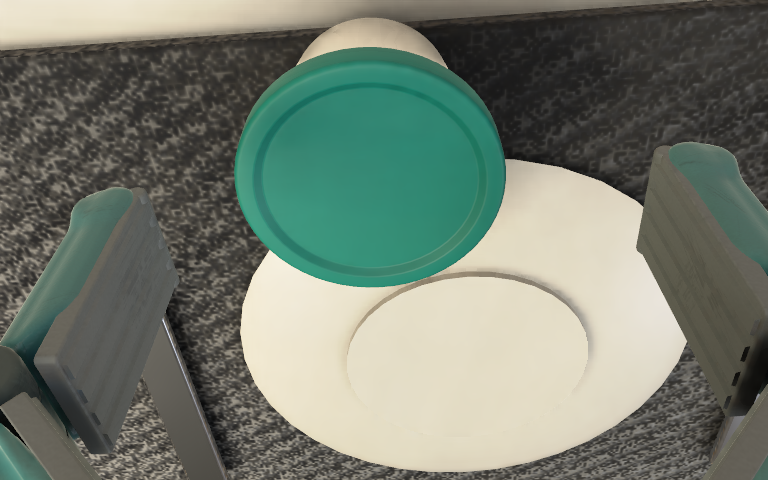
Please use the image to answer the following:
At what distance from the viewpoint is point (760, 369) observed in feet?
0.33

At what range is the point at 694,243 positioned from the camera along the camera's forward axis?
0.11 meters

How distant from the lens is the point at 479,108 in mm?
162

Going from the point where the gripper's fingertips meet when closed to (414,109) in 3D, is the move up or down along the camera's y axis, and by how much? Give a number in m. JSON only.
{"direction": "up", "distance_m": 0.026}

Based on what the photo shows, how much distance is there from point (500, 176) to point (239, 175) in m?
0.07

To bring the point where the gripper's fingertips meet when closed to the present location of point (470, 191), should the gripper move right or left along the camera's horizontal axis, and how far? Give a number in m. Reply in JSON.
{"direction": "right", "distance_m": 0.020}

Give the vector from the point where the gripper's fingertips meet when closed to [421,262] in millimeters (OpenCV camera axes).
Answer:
(7, 11, 56)

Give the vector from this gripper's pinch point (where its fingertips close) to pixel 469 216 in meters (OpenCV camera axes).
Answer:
(0.020, -0.001, 0.046)

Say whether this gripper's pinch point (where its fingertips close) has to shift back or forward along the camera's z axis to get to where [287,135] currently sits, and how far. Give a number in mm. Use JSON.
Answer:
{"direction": "forward", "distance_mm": 31}

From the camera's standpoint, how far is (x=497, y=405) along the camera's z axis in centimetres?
29.8

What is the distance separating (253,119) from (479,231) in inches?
2.63

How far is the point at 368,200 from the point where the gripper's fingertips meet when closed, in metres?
0.04

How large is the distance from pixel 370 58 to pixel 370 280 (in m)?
0.07

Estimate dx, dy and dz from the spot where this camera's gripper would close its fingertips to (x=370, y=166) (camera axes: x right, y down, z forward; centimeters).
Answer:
(-0.7, -1.4, 3.6)

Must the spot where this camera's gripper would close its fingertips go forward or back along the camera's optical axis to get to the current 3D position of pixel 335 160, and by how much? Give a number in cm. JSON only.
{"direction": "forward", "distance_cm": 3.5}

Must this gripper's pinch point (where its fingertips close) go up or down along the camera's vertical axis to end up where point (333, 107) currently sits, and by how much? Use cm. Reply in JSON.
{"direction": "up", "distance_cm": 2.7}

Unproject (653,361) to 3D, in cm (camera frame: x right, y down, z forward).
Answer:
(11.5, 5.2, 28.9)

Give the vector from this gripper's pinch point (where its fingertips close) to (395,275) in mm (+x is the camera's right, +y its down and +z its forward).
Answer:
(0, 15, 58)

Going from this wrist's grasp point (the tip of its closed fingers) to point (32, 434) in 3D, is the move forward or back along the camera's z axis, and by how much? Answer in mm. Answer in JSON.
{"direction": "back", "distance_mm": 50}

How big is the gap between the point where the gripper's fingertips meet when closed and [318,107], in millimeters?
42
